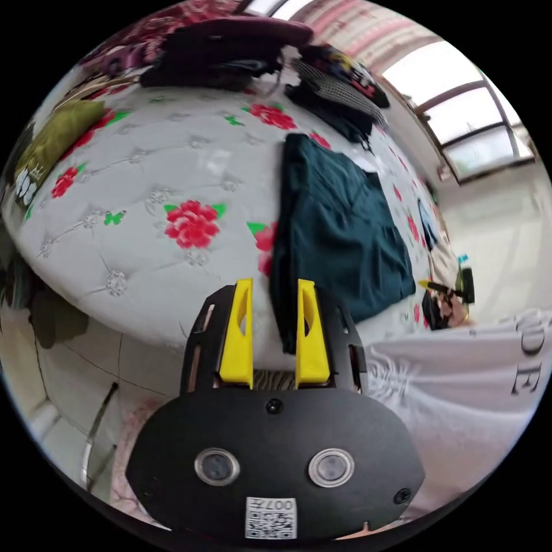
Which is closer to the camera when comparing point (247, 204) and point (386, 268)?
point (247, 204)

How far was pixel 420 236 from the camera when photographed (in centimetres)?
78.1

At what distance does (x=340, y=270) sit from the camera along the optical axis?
1.160 ft

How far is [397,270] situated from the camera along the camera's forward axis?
465 millimetres

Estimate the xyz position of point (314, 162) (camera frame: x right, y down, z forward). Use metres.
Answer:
(0.109, -0.333, 0.399)

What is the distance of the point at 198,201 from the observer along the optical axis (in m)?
0.263

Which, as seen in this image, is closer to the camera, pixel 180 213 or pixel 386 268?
pixel 180 213

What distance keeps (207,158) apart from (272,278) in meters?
0.299

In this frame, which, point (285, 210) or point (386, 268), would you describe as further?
point (386, 268)

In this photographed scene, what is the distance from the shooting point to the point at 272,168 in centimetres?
34.4

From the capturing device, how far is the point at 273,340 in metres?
0.274

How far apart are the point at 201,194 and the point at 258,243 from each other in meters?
0.146

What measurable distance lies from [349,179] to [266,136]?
306 mm

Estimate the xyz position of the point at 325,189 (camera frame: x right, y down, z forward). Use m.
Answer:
(0.132, -0.234, 0.388)

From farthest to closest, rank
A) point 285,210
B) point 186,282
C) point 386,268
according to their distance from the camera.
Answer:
point 386,268 → point 285,210 → point 186,282

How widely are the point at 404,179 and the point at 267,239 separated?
4.444ft

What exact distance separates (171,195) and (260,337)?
30.4cm

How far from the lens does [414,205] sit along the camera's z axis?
2.794 feet

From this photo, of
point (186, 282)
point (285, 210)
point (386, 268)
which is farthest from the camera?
point (386, 268)

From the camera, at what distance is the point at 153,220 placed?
222mm

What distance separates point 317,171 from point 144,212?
0.428 meters

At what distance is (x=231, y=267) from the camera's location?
0.878ft

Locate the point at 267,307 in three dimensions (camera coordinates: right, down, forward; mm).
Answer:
(-15, 54, 279)
